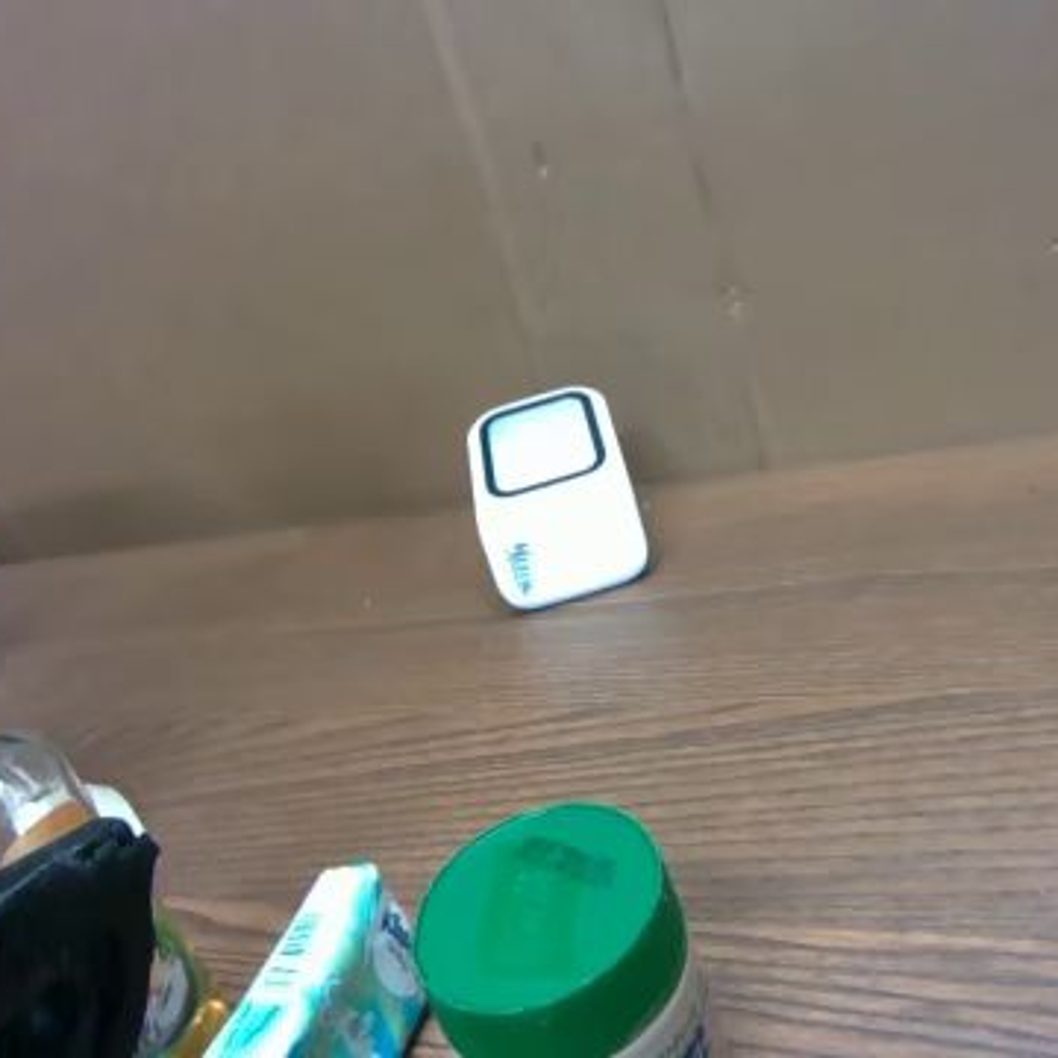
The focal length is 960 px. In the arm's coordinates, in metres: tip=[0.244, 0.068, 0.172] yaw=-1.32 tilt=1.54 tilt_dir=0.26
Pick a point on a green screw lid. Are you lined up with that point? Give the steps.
Green screw lid: pixel (551, 921)
Going straight down, the gripper lands: below the image
Error right in the image ≈ -0.053 m
Error up in the image ≈ 0.094 m
Image right, in the arm's axes = (cos(yaw), sin(yaw)) = (cos(-1.32), sin(-1.32)) = (0.248, -0.969)
Image up, in the arm's axes = (-sin(yaw), cos(yaw)) = (0.969, 0.248)
Move = error right × image right + error up × image up = -0.053 × (0.248, -0.969) + 0.094 × (0.969, 0.248) = (0.078, 0.075) m
Target = tip + move = (0.244, 0.068) + (0.078, 0.075) = (0.322, 0.143) m
Distance to move = √(0.078² + 0.075²) = 0.108 m
Lined up (within 0.02 m)? 0.108 ≥ 0.02, so no
